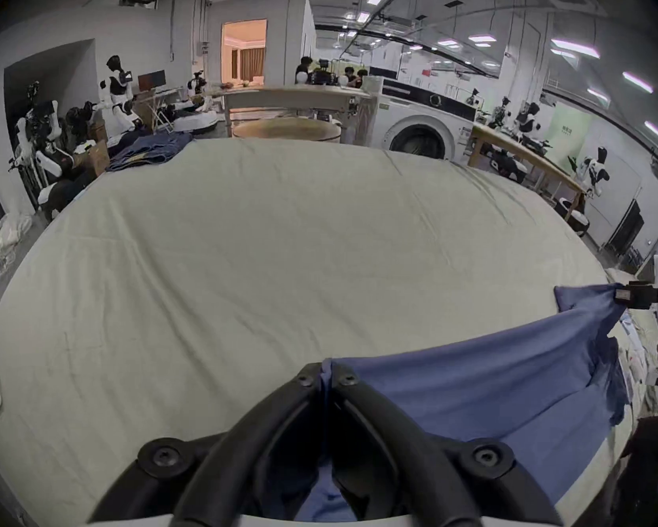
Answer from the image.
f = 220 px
Find a blue cloth. Give the pixel, then the depth in mm.
<477, 389>, 159 millimetres

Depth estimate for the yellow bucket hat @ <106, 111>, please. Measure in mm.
Not in frame.

